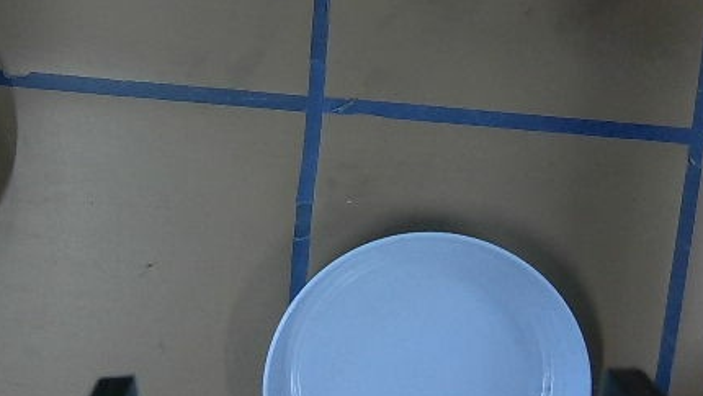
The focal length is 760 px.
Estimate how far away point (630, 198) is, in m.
0.475
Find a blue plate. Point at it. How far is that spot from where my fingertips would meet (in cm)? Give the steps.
Where the fingertips would meet: at (364, 390), depth ≈ 16.0 cm
Blue plate: at (429, 373), depth ≈ 48.2 cm
Forward = object depth - fingertip depth = 48.2 - 16.0 = 32.2 cm
Right of the fingertips ≈ 6.4 cm
Down from the fingertips ≈ 10.6 cm
Total distance = √(forward² + right² + down²) = √(32.2² + 6.4² + 10.6²) = 34.5 cm
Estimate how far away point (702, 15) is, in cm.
46.3
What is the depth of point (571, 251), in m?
0.478
